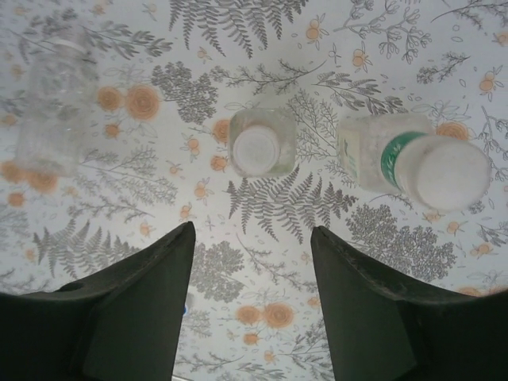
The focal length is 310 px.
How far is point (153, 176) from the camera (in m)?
0.39
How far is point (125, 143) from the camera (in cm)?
38.7
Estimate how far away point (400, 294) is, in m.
0.07
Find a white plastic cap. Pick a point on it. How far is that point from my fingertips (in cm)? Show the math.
Where the fingertips would meet: pixel (251, 229), depth ≈ 14.9 cm
White plastic cap: pixel (255, 148), depth ≈ 21.4 cm
Forward = object depth - fingertip depth = 21.4 - 14.9 = 6.5 cm
Right of the fingertips ≈ 0.2 cm
Down from the fingertips ≈ -4.7 cm
Distance = sqrt(forward^2 + right^2 + down^2) = sqrt(6.5^2 + 0.2^2 + (-4.7)^2) = 8.0 cm
